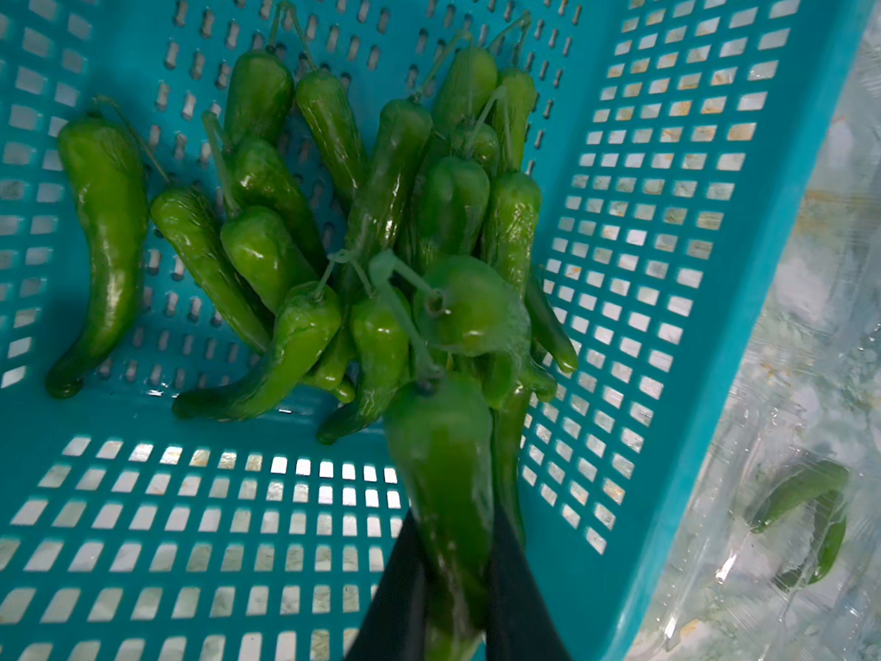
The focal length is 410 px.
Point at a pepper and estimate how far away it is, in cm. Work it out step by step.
Pixel: (97, 149)
Edge pixels: (93, 369), (106, 120)
Size in the image = sqrt((106 - 93)**2 + (369 - 120)**2) = 249 px
True size ~ 8.8 cm
Distance = focal length * true size / size in the image = 410 * 8.8 / 249 = 14.5 cm
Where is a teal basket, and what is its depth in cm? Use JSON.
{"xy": [85, 537], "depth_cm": 13.4}
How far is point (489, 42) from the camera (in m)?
0.19
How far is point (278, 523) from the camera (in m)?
0.16
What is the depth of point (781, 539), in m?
0.38
